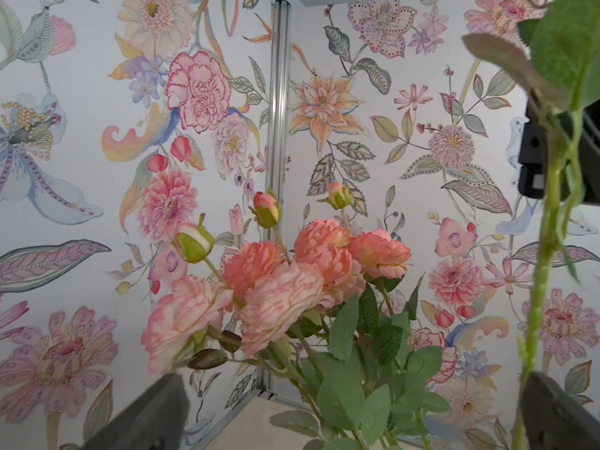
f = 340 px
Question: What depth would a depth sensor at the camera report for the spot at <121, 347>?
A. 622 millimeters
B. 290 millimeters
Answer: A. 622 millimeters

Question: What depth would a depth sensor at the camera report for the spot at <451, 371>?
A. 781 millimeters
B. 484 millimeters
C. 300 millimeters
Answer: A. 781 millimeters

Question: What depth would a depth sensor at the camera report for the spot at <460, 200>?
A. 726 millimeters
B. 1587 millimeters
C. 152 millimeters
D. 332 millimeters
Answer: A. 726 millimeters

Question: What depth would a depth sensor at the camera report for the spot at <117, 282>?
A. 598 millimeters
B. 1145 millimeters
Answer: A. 598 millimeters

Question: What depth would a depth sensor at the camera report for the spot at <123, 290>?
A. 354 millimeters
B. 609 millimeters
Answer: B. 609 millimeters

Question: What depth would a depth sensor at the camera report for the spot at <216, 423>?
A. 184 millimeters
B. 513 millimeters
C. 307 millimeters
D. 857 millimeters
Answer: D. 857 millimeters

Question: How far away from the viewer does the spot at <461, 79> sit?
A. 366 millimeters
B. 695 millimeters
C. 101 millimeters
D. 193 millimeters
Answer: B. 695 millimeters

